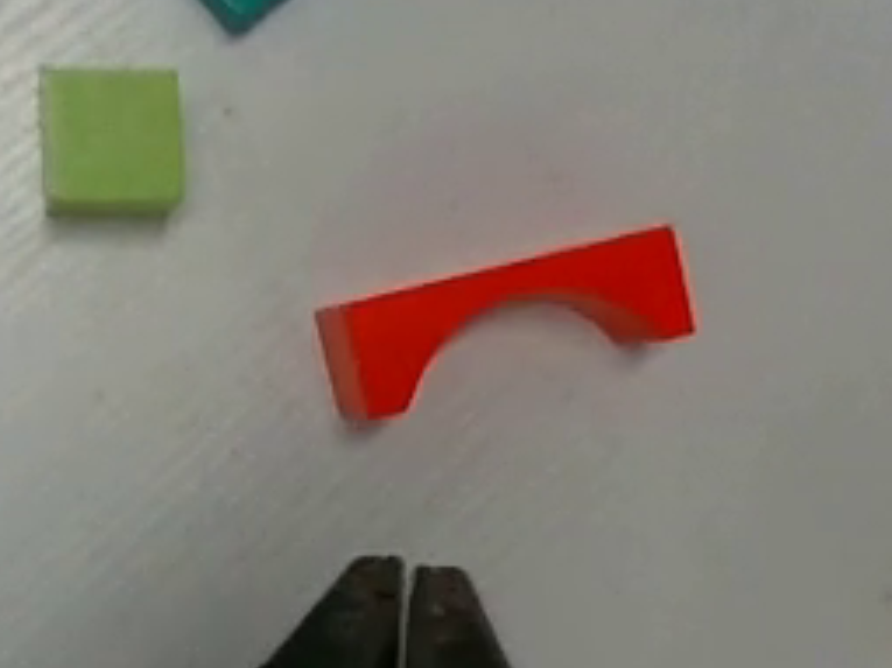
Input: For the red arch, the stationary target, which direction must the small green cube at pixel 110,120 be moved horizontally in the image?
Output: right
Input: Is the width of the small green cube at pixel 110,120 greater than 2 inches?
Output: no
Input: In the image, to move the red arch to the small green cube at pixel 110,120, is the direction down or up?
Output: up
